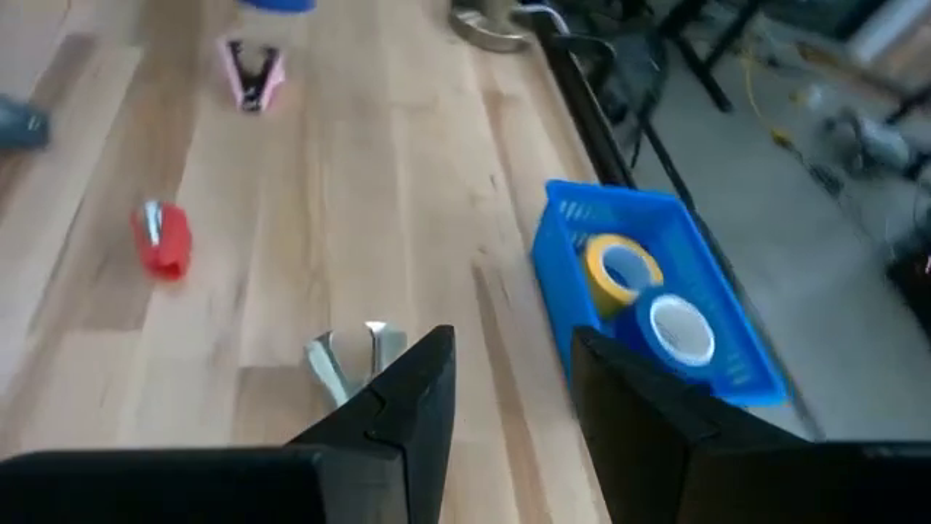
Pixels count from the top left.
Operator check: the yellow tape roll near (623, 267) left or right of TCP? right
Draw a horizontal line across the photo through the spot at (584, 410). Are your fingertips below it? No
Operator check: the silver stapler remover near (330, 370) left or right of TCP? left
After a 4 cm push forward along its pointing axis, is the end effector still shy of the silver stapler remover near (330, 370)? Yes
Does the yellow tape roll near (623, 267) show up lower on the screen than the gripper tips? No
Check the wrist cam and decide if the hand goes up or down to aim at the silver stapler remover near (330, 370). down
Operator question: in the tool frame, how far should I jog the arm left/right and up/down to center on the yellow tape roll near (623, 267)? 10.0 cm to the right, then 7.0 cm down
